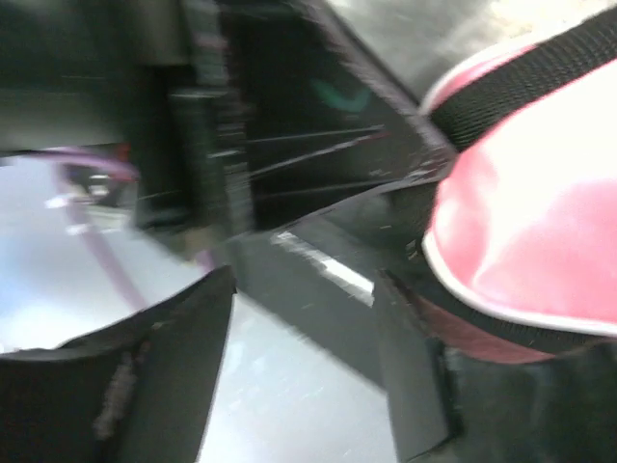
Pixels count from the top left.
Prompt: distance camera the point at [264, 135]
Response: ~0.102 metres

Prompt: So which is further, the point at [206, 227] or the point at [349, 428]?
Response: the point at [349, 428]

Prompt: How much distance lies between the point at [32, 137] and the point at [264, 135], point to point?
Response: ~0.056 metres

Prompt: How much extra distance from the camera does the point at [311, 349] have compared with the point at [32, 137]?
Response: ~0.134 metres

